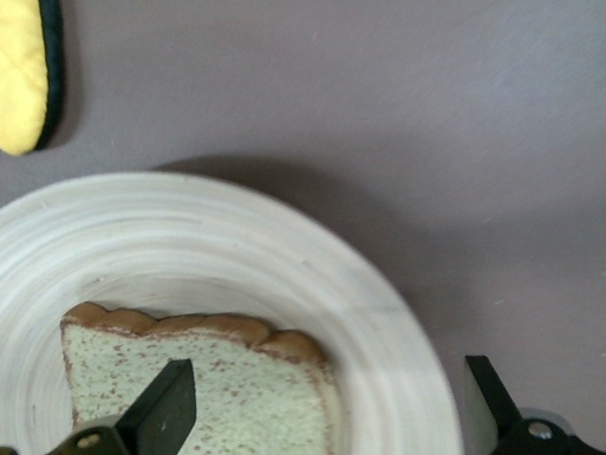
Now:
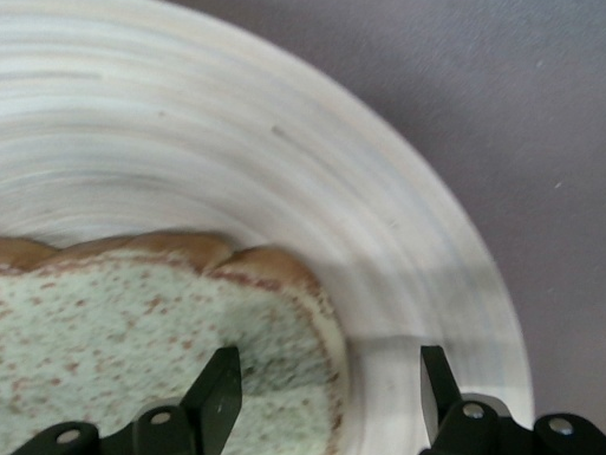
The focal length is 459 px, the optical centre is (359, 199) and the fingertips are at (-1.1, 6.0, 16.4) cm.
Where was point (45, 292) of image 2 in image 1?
[149, 350]
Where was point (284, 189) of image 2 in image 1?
[307, 297]
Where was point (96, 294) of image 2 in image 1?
[180, 354]
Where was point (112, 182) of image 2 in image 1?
[197, 281]
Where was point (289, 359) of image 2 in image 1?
[300, 410]
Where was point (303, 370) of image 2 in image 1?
[309, 418]
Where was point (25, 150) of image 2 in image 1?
[147, 258]
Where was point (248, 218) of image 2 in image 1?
[282, 311]
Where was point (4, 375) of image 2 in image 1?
[114, 401]
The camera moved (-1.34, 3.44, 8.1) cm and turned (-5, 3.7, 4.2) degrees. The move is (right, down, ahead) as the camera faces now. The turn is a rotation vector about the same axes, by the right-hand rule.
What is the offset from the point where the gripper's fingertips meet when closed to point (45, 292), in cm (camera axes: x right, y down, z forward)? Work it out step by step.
In image 1: (149, 350)
Lens distortion: small
Corrected for the turn = (149, 350) rotated by (5, -3.7, -4.2) degrees = (129, 327)
Shift in x = 129 - 45 = 84 px
Pixels from centre = 129 - 359 = -230 px
Depth = (focal length × move right - pixels from centre × move ahead) / shift = (459 × (-1.34) - (-230) × 8.1) / 84 = (-615.06 - (-1863)) / 84 = 1247.94 / 84 = 14.9 cm
Right of the camera ≈ -10.4 cm
Down from the camera ≈ 3.0 cm
Offset = (right, down, depth) - fingertips = (-10.4, 3.0, 14.9) - (-1.1, 6.0, 16.4) = (-9.3, -3.0, -1.5) cm
Between the fingers? no
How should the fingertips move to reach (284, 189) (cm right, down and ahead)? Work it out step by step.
In image 1: (307, 297)
Lens distortion: small
Corrected for the turn = (307, 297) rotated by (5, -3.7, -4.2) degrees = (284, 261)
Shift in y = 261 - 189 = 72 px
Pixels from centre = 261 - 199 = 62 px
Depth = (focal length × move down - pixels from centre × move ahead) / shift = (459 × 3.44 - 62 × 8.1) / 72 = (1578.96 - 502.2) / 72 = 1076.76 / 72 = 15.0 cm
Right of the camera = (x - centre x) × depth / focal length = (284 - 359) × 15.0 / 459 = -2.5 cm
Down from the camera = (y - centre y) × depth / focal length = (189 - 199) × 15.0 / 459 = -0.3 cm
Offset = (right, down, depth) - fingertips = (-2.5, -0.3, 15.0) - (-1.1, 6.0, 16.4) = (-1.4, -6.3, -1.4) cm
Between the fingers? no
